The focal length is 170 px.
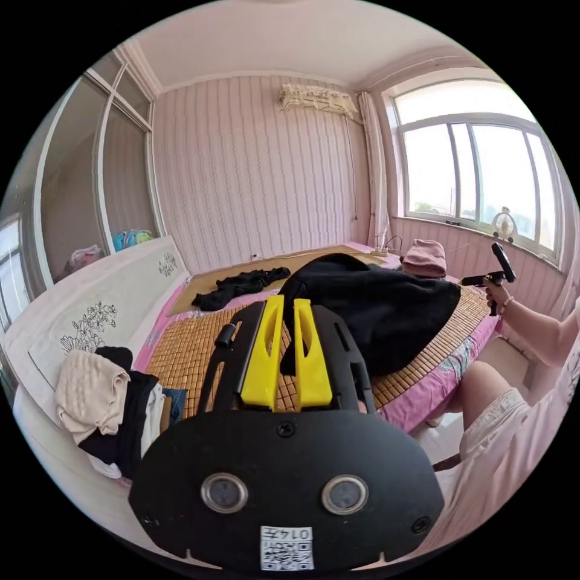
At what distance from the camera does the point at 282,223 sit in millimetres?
2132

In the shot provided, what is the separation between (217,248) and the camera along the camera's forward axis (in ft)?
6.66

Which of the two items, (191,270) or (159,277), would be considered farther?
(191,270)

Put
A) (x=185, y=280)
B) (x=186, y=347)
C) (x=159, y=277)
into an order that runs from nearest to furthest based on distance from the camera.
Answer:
(x=186, y=347) < (x=159, y=277) < (x=185, y=280)

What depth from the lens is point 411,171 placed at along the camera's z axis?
1720 mm

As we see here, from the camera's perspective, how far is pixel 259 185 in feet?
6.04

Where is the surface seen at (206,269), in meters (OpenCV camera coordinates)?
(-1.123, -0.344, 2.092)

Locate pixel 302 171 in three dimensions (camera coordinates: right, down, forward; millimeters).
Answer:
(144, -1629, 1902)

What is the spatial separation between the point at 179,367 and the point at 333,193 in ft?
8.46

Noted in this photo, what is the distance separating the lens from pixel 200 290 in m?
1.55

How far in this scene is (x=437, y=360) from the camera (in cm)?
54.0

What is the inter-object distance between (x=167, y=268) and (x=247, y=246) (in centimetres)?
102.7

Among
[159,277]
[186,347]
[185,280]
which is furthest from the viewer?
[185,280]

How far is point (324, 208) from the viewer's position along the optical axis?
2195mm

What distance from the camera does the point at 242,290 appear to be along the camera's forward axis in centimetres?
133.1

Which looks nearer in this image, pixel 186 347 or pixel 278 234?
pixel 186 347

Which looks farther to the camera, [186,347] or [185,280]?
[185,280]

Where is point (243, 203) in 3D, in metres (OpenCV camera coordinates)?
(-0.590, -1.140, 1.884)

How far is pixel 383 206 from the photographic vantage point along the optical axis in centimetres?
206.9

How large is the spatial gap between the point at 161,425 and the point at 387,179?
3.29 metres

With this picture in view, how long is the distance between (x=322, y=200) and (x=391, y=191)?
3.551 ft

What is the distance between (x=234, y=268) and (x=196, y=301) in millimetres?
853

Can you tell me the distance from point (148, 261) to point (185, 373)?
3.630 feet
